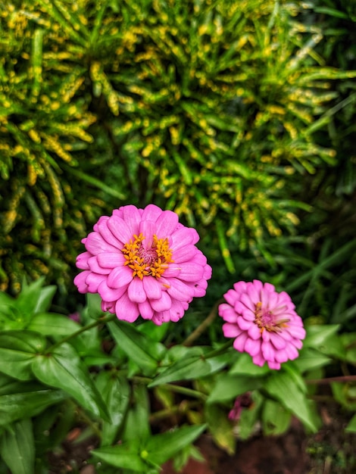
How much distance lies between the green stem seen at (80,331) and the green leaf seen at (192,367), point to point?
65 mm

How much distance lies between the dark green leaf seen at (70,378) and the yellow flower center seen at (147,256), point to point?
81 mm

How much distance lies between the smaller pink flower seen at (262,322) and the surface at (14,79), point to point?
203 mm

How much distance lies between the surface at (42,307) and the surface at (189,60), point to point?
184 mm

